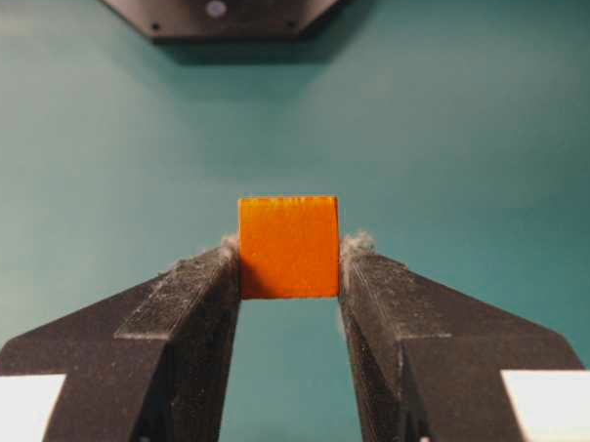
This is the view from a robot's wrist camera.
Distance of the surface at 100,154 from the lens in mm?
About 350 millimetres.

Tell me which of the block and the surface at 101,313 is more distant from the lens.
The block.

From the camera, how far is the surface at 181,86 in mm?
About 370 millimetres.

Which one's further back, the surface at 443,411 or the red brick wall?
Not visible.

